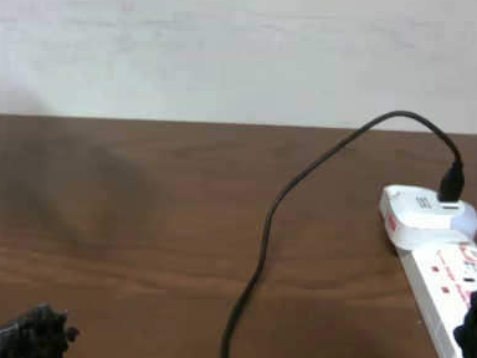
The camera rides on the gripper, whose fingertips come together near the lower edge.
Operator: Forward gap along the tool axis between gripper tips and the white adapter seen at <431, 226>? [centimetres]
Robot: 22.4 cm
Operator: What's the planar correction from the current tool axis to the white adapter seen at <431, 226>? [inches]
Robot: right by 5.9 in; down by 3.7 in
